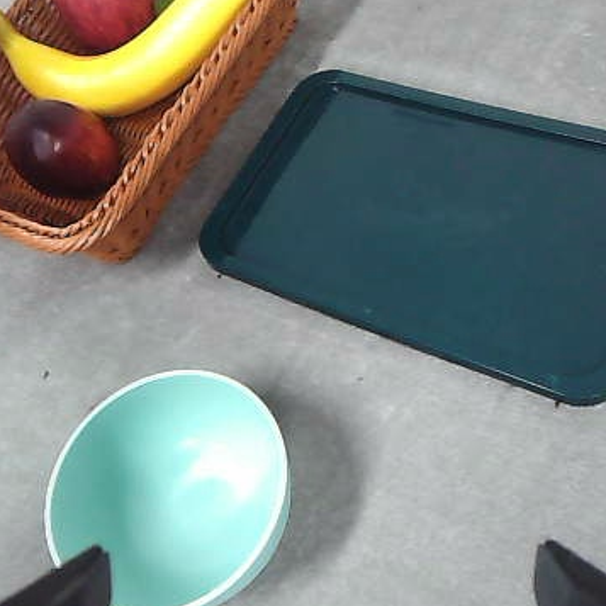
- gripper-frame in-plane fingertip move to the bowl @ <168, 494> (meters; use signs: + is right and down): (-0.082, 0.129)
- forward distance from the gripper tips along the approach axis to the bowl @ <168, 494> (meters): 0.252
